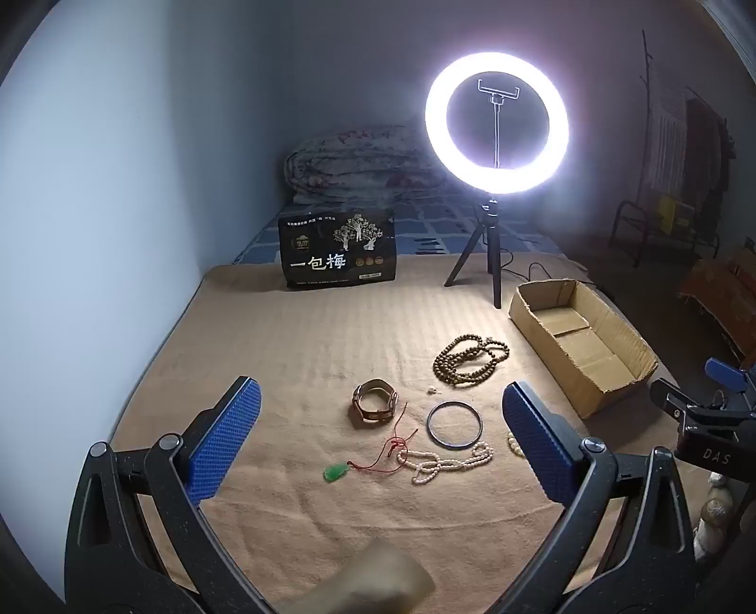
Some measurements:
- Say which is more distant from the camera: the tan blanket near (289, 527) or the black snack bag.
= black snack bag
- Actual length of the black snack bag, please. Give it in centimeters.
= 23
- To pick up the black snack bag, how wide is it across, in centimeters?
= 15
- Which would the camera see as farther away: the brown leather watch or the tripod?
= tripod
